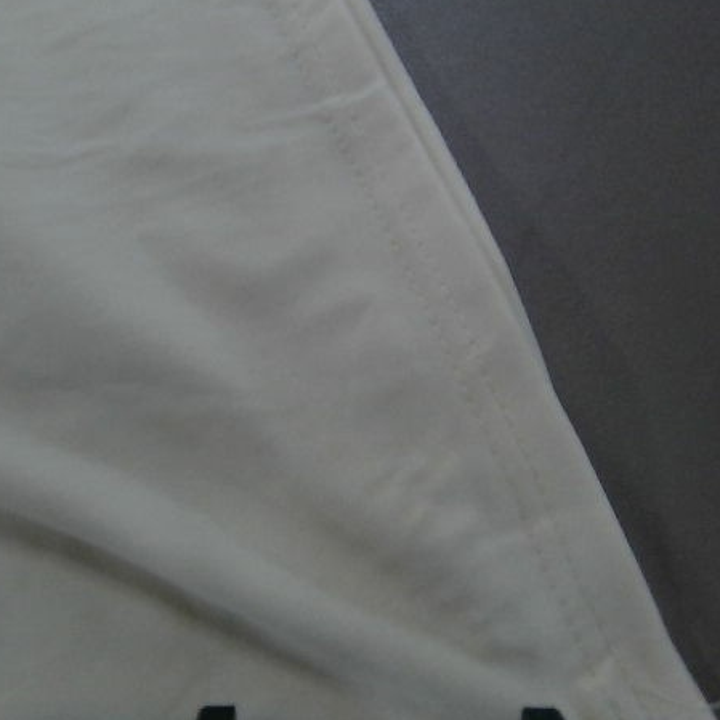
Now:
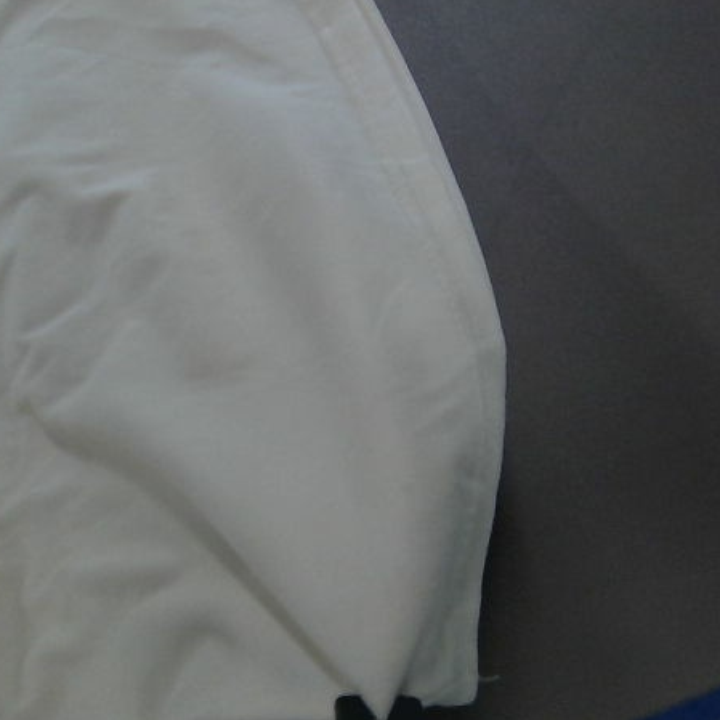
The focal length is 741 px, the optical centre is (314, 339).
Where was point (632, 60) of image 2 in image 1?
out of view
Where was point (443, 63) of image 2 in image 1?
[450, 20]
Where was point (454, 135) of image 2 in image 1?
[466, 122]
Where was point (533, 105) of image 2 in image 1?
[582, 84]
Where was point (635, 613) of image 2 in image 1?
out of view
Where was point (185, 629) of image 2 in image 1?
out of view
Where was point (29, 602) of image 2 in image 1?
out of view
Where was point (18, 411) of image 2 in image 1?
out of view
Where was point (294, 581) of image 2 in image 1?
out of view
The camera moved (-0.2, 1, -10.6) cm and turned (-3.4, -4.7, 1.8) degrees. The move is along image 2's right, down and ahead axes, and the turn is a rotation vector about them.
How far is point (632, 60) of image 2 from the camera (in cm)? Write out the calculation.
In image 1: out of view, so can't triangulate
Depth by eye ≈ 28.9 cm
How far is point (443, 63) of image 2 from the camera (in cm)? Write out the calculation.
In image 1: (450, 20)
Lens distortion: small
Corrected for the turn = (450, 20) rotated by (3.4, 4.7, -1.8) degrees = (507, -45)
Shift in y = -45 - 63 = -108 px
Pixels from centre = -45 - 339 = -384 px
Depth = (focal length * move down - pixels from centre * move ahead) / shift = (741 * 1 - (-384) * (-10.6)) / (-108) = (741 - 4070.4) / (-108) = -3329.4 / (-108) = 30.8 cm
